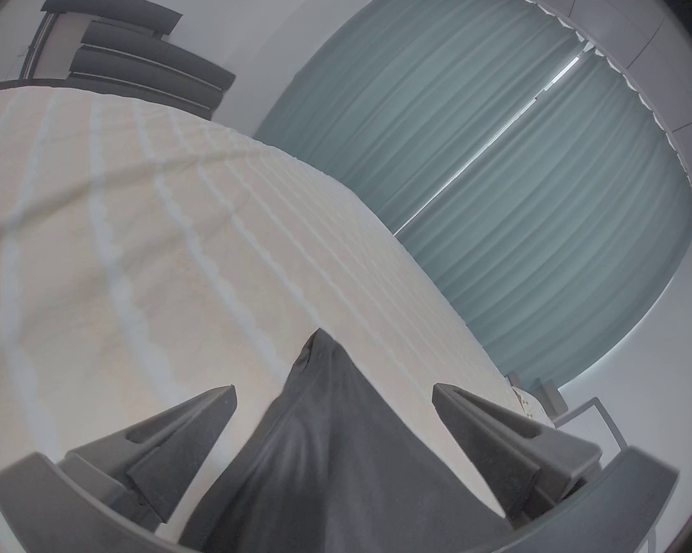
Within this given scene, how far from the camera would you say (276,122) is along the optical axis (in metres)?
1.61

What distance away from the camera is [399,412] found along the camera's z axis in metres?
0.21

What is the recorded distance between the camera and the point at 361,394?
188 mm

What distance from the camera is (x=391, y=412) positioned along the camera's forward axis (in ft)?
0.65

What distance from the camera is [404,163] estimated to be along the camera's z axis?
1.30m

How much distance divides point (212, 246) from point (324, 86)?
6.345ft

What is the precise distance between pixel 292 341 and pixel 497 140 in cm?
159.6

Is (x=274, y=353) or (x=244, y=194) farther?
(x=244, y=194)

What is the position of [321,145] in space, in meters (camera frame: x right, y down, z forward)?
(-0.177, -1.006, 1.495)

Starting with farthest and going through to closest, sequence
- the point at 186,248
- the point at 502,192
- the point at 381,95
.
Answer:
the point at 381,95
the point at 502,192
the point at 186,248

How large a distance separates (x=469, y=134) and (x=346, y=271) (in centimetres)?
139.6

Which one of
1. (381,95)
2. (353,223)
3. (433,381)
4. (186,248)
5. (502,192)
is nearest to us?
(186,248)

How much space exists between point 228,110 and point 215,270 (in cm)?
204.9

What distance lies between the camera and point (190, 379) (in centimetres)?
10.1

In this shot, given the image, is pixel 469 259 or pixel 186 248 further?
pixel 469 259

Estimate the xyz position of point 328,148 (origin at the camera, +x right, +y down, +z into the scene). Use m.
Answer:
(-0.125, -0.967, 1.480)

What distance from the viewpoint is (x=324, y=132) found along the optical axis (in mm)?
1469

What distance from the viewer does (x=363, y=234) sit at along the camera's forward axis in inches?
24.84

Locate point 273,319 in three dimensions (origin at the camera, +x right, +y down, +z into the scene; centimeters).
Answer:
(-6.4, 3.8, 18.2)

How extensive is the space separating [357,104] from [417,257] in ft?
3.92

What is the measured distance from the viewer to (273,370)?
148 mm

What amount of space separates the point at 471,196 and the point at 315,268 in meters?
1.30

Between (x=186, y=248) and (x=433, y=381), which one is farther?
(x=433, y=381)
